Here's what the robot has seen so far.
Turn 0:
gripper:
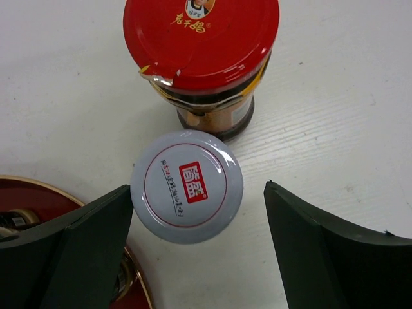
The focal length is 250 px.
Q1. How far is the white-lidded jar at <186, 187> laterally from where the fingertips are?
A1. Left by 6 mm

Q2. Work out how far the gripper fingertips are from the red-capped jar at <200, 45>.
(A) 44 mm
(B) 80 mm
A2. (B)

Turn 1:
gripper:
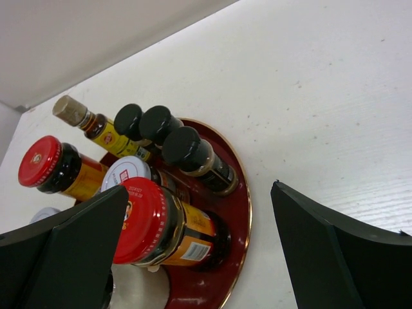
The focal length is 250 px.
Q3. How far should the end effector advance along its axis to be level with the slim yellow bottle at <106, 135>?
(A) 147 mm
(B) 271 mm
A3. (A)

